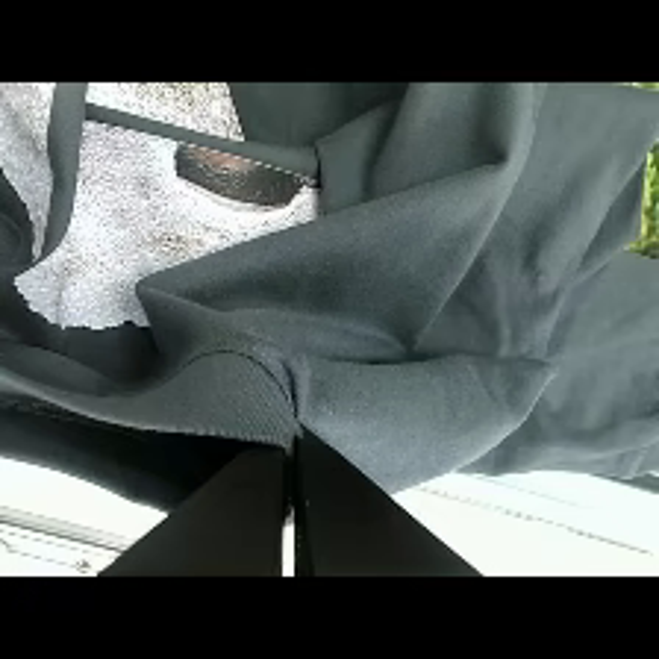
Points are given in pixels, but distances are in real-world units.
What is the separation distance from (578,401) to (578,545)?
11.6cm

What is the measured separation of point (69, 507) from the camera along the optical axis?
380mm

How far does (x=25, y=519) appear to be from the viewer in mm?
383

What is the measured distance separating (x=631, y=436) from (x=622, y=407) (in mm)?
17

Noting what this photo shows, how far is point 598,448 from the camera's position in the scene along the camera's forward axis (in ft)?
1.183

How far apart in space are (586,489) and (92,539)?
0.291 metres

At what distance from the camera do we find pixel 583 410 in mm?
358

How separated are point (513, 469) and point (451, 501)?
0.049 m

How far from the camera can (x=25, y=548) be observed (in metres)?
0.392

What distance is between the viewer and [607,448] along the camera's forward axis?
0.361 m

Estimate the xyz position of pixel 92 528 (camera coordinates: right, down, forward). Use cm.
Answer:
(-11.1, 9.4, 38.6)

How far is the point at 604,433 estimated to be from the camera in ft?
1.178

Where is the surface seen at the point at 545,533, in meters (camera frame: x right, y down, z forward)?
(0.159, 0.104, 0.415)

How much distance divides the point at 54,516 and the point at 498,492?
10.14 inches

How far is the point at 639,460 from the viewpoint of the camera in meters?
0.373

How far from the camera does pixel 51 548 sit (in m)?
0.392

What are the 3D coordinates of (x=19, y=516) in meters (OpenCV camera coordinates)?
(-0.151, 0.086, 0.382)

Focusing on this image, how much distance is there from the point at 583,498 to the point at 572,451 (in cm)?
6.0
